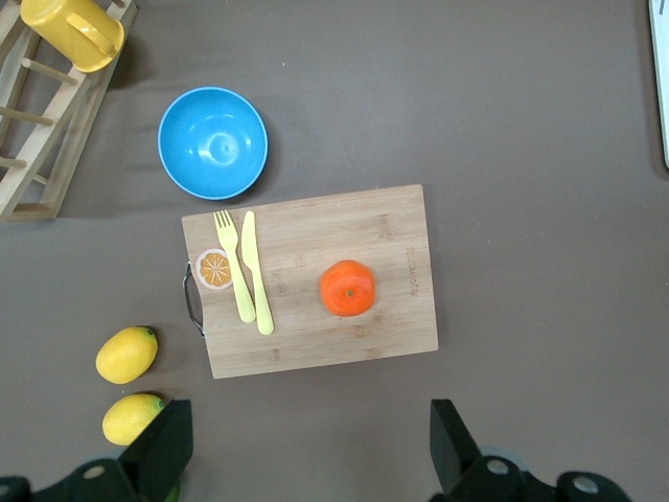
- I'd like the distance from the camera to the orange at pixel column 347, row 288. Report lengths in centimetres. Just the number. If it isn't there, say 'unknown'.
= 50.3
